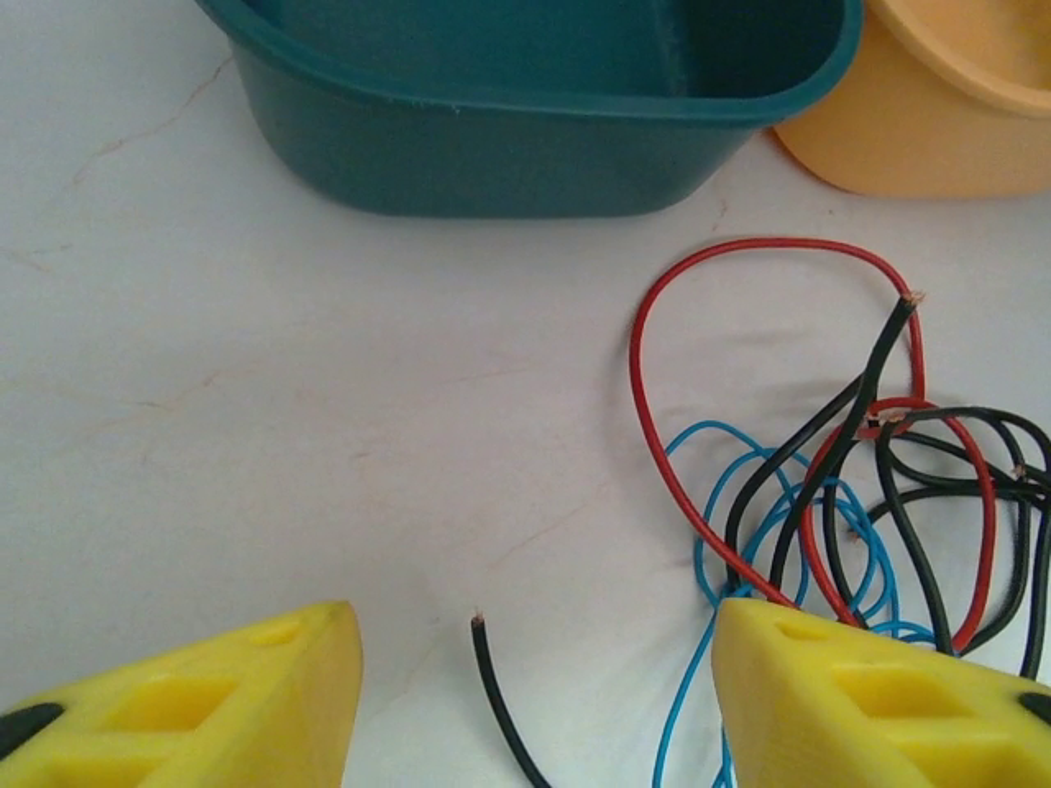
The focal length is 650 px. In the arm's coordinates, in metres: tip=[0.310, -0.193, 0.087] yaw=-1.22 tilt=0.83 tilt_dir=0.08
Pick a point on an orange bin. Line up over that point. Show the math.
Orange bin: pixel (953, 99)
Spot straight below the gripper: (459, 629)
Offset right in the image ~ 0.122 m
Offset up in the image ~ 0.134 m
Image right, in the arm's axes = (cos(yaw), sin(yaw)) = (cos(-1.22), sin(-1.22)) = (0.344, -0.939)
Image up, in the arm's axes = (-sin(yaw), cos(yaw)) = (0.939, 0.344)
Move = offset right * image right + offset up * image up = 0.122 * (0.344, -0.939) + 0.134 * (0.939, 0.344) = (0.168, -0.068) m
Goal = tip + move = (0.310, -0.193) + (0.168, -0.068) = (0.478, -0.261) m
Distance to move = sqrt(0.168**2 + (-0.068)**2) = 0.181 m
Lined up before moving (within 0.02 m)? 0.181 >= 0.02, so no
